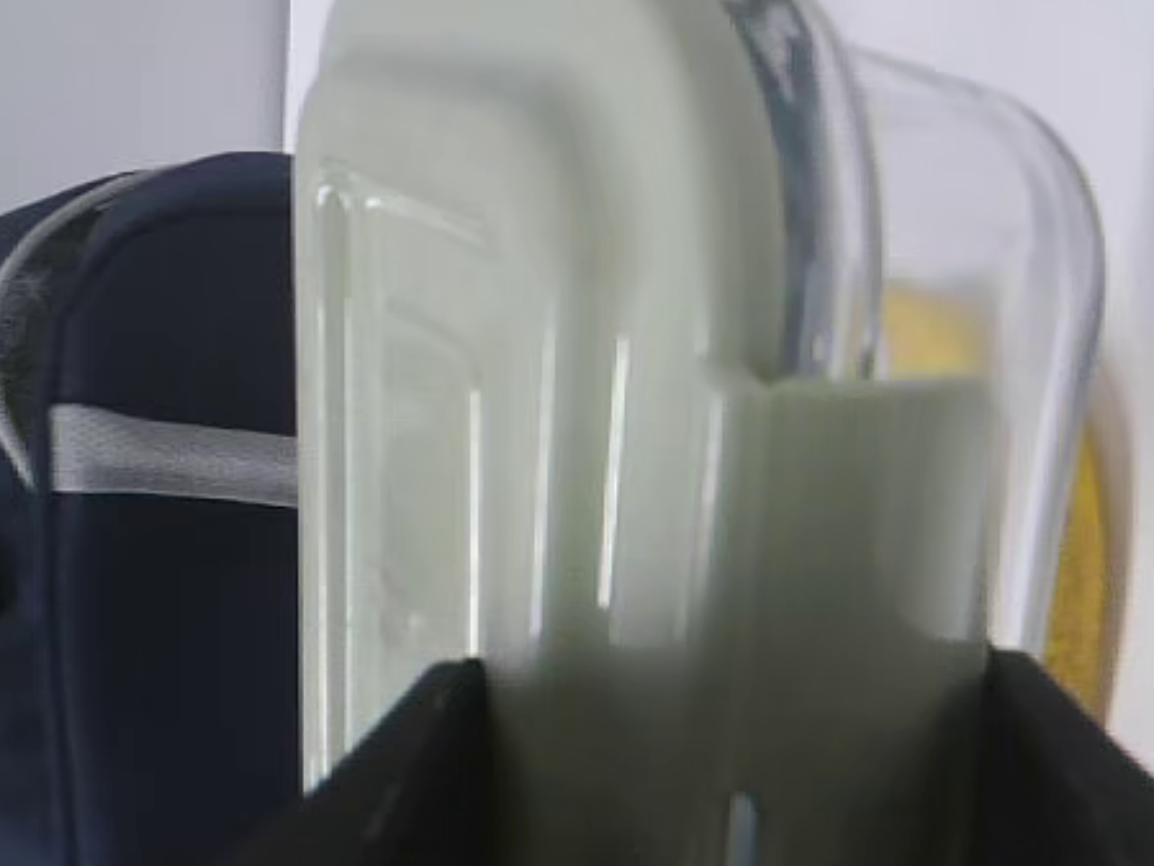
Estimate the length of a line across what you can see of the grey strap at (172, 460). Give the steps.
True size ≈ 1.8 cm
Endpoints: (170, 497), (175, 425)
Apparent size = √((175 - 170)² + (497 - 425)²) = 72 px
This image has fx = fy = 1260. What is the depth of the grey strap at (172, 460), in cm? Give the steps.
Depth = focal length · true size / apparent size = 1260 · 1.8 / 72 = 31.5 cm
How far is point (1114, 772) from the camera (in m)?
0.09
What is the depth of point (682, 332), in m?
0.10
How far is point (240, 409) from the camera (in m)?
0.31
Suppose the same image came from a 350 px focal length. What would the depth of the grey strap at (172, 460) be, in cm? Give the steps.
Depth = focal length · true size / apparent size = 350 · 1.8 / 72 = 8.8 cm
